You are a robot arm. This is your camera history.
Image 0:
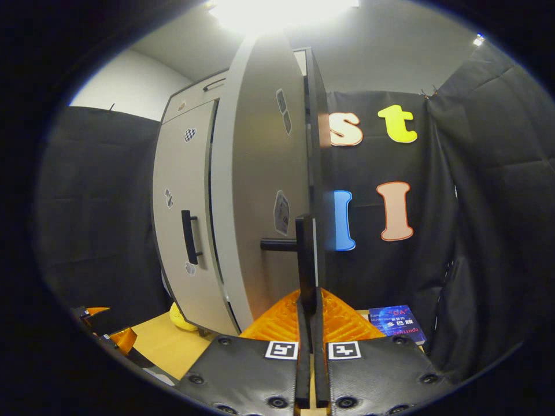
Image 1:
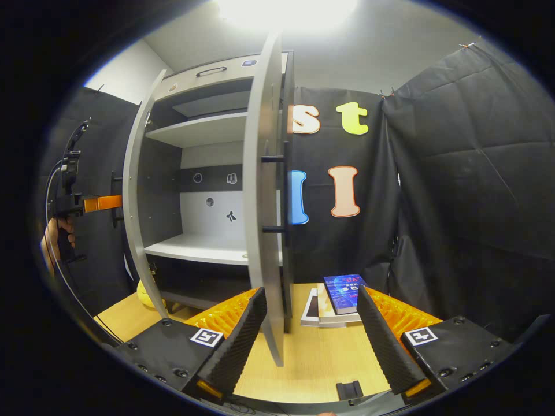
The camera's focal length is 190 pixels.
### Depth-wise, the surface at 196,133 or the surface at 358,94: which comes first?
The surface at 196,133

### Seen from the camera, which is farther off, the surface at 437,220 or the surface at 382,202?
The surface at 382,202

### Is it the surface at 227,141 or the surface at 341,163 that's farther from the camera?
The surface at 341,163

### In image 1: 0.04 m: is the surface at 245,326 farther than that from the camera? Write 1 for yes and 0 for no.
1

